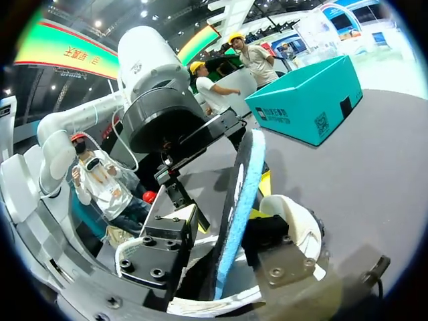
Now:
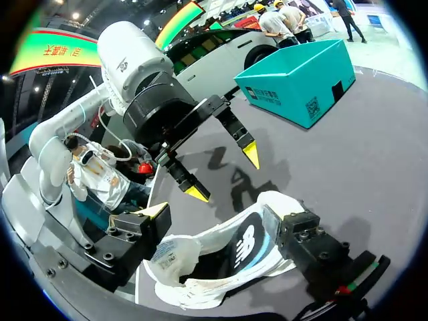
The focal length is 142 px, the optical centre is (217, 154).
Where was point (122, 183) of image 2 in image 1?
[124, 196]
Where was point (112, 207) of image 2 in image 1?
[111, 217]
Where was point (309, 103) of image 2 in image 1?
[318, 118]
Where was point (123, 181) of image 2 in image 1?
[125, 195]
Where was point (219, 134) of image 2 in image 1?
[230, 156]
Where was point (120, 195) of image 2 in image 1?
[120, 208]
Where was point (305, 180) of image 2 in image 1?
[314, 197]
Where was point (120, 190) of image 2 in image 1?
[120, 203]
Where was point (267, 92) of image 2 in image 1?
[277, 111]
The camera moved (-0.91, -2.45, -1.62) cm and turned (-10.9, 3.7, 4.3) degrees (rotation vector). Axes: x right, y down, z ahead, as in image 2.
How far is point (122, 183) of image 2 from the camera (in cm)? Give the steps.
Same point in image 1: (124, 196)
Lens distortion: too large to triangulate
Depth ~ 108.5 cm
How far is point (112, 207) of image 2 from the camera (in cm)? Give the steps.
Same point in image 1: (111, 217)
Lens distortion: too large to triangulate
Depth ~ 98.3 cm
